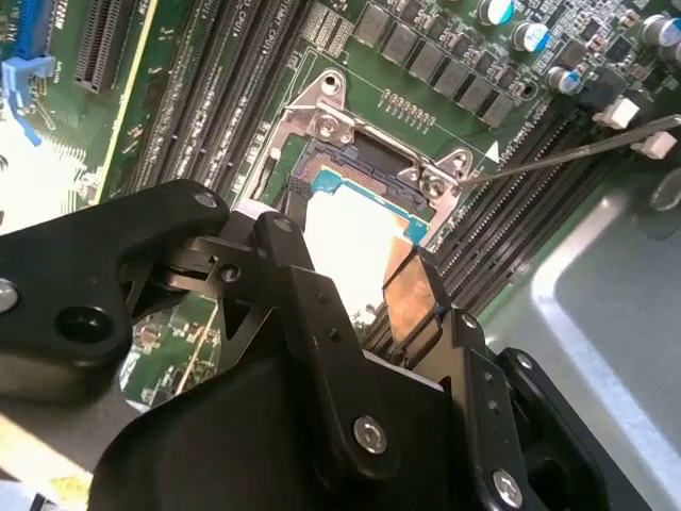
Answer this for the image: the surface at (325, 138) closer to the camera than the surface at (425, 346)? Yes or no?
no
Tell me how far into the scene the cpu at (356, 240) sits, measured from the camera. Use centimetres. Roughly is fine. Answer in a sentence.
The camera sees the cpu at (356, 240) at a depth of 15 cm.
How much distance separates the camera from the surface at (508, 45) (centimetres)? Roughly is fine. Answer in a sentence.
The surface at (508, 45) lies at roughly 14 cm from the camera.
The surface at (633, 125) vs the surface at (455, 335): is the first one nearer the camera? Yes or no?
no
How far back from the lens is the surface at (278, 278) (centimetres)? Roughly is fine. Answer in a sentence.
The picture puts the surface at (278, 278) at a depth of 9 cm.
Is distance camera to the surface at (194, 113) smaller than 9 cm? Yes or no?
no
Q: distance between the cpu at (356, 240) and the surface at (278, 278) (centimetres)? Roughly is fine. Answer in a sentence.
A straight line from the cpu at (356, 240) to the surface at (278, 278) would be 6 cm long.
